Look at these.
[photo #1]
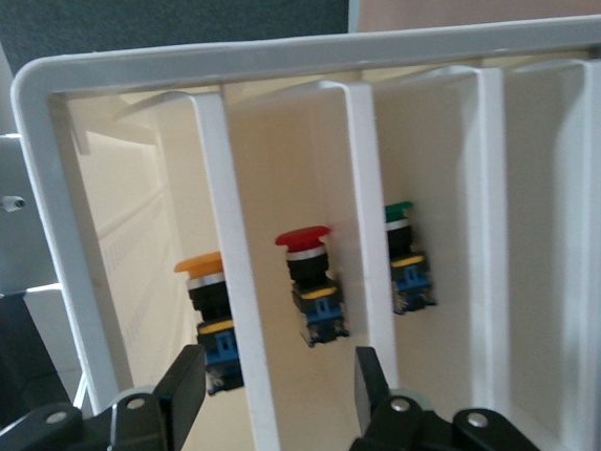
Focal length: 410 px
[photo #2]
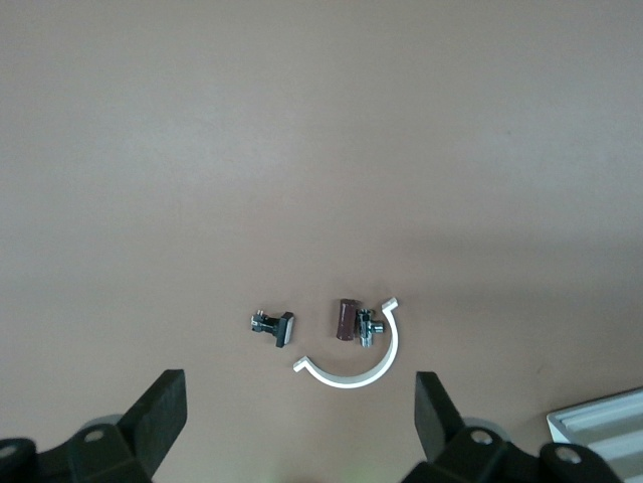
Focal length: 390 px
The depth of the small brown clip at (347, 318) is 60.8 cm.
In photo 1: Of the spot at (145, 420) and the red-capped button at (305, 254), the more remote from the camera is the red-capped button at (305, 254).
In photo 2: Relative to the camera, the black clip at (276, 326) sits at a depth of 61.5 cm.
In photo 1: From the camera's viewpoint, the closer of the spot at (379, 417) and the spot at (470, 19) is the spot at (379, 417).
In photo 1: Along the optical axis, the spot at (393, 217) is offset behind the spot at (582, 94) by 8.4 cm.
